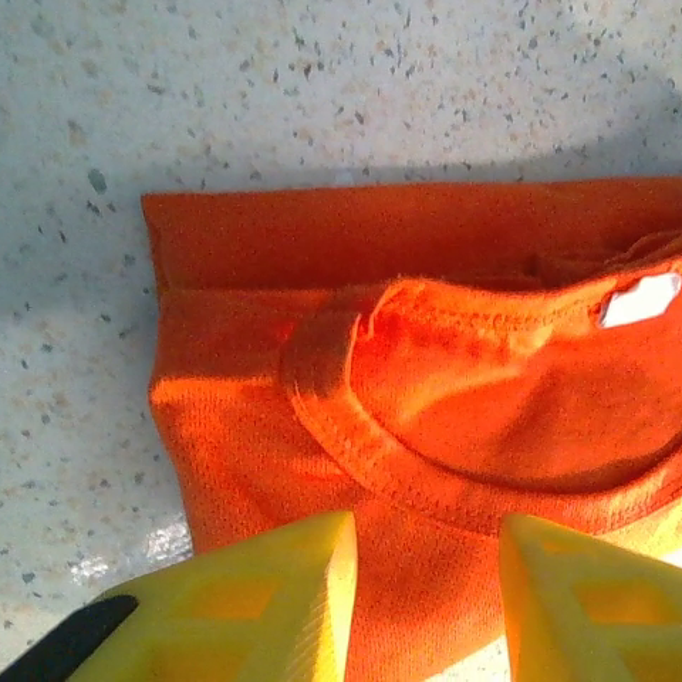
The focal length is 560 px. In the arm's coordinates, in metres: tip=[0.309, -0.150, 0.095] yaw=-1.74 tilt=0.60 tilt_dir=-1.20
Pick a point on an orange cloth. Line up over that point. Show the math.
Orange cloth: at (392, 354)
Going straight down, the gripper lands at: (331, 454)
Offset right in the picture ≈ 0.016 m
Offset up in the picture ≈ 0.023 m
Picture right, in the arm's axes = (cos(yaw), sin(yaw)) = (cos(-1.74), sin(-1.74)) = (-0.168, -0.986)
Picture up, in the arm's axes = (-sin(yaw), cos(yaw)) = (0.986, -0.168)
Move = offset right · picture right + offset up · picture up = 0.016 · (-0.168, -0.986) + 0.023 · (0.986, -0.168) = (0.020, -0.020) m
New position = tip + move = (0.309, -0.150) + (0.020, -0.020) = (0.329, -0.170) m
Length of the move = √(0.020² + (-0.020)²) = 0.028 m
Lined up to begin with (within 0.02 m)? 0.028 ≥ 0.02, so no
